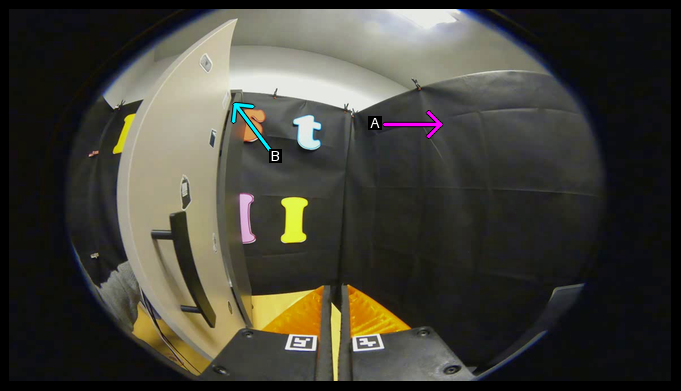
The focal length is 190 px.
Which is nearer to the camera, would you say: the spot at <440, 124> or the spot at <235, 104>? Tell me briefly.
Looks like the spot at <235, 104>.
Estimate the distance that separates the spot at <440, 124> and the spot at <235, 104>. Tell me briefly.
Straight line: 75.4cm.
